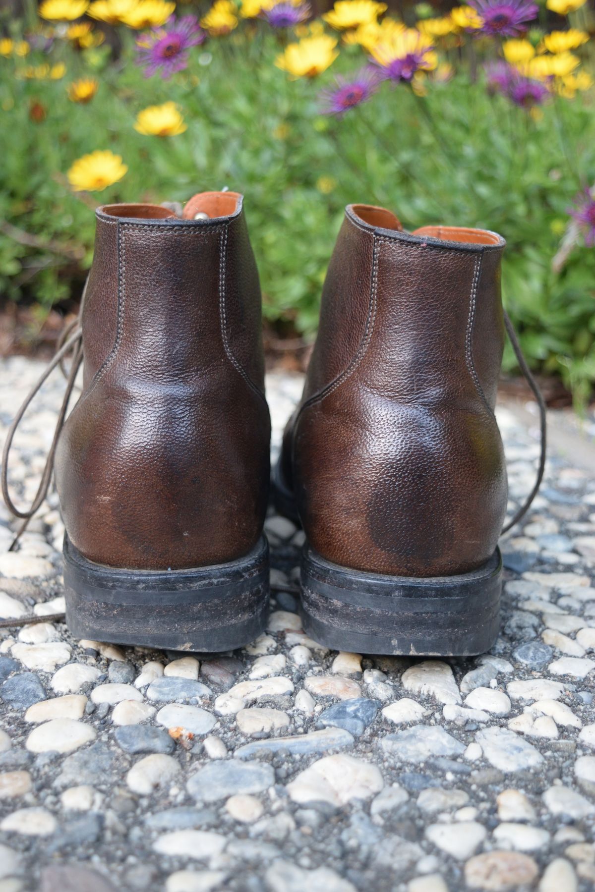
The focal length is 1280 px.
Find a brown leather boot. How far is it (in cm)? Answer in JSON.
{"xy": [403, 441], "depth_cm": 45.7}
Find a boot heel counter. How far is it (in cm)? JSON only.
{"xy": [401, 490], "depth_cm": 45.8}
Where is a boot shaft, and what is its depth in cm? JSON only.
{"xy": [168, 393], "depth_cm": 45.3}
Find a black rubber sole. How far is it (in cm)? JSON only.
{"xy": [168, 602], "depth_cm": 46.2}
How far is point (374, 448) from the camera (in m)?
0.461
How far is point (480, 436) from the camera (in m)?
0.469
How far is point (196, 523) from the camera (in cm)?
46.1
